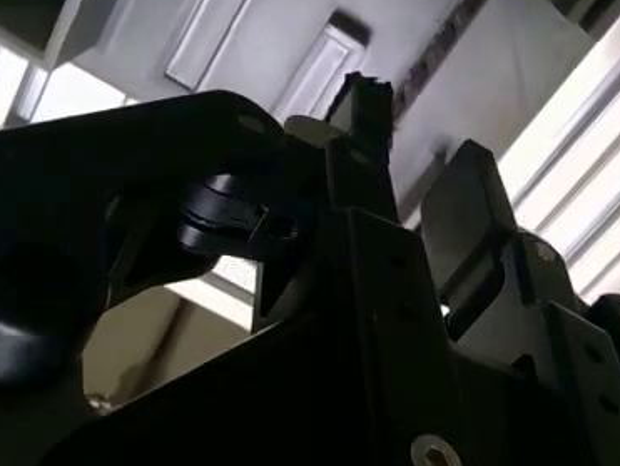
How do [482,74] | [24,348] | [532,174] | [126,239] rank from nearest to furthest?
[24,348] < [126,239] < [482,74] < [532,174]

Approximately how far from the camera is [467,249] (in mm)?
123

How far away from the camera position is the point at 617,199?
274 mm

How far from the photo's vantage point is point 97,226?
0.258ft

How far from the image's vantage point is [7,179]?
8.0cm

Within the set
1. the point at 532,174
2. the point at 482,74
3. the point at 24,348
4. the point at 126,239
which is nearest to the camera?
the point at 24,348

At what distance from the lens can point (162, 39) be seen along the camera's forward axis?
25.5cm

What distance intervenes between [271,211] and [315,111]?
15.7 cm

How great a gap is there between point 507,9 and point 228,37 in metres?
0.106

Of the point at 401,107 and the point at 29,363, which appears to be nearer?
the point at 29,363

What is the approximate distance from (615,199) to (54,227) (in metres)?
0.255

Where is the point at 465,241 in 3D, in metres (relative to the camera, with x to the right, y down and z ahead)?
(0.030, 0.002, 0.126)

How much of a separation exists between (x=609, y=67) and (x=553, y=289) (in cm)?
17.6

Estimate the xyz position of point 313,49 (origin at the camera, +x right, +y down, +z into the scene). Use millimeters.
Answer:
(1, -69, 244)

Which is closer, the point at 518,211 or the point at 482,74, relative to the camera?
the point at 482,74

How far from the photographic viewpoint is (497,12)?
9.17 inches

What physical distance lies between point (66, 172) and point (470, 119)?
200mm

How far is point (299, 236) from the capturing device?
11.0cm

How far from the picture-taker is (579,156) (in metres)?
0.266

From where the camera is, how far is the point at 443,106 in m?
0.255

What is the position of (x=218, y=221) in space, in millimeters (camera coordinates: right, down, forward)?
(-13, -2, 102)

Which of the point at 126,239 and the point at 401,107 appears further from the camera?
the point at 401,107
